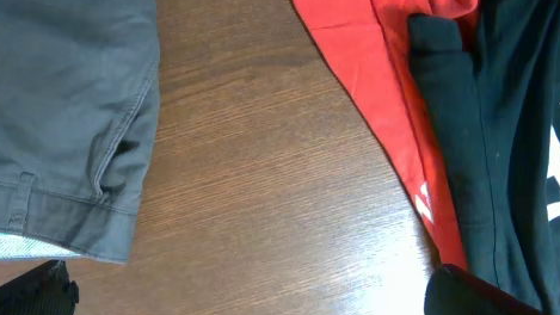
[request] depth of the point at (559,178)
[centimetres] Round it.
[reply] 33 centimeters.
[request] How far does the point at (170,90) lie from the point of view of this shot, in centimetres? Round it.
[reply] 31 centimeters.
[request] Need depth of the point at (521,13) from the camera. [centimetres] Round it.
[reply] 30 centimeters.
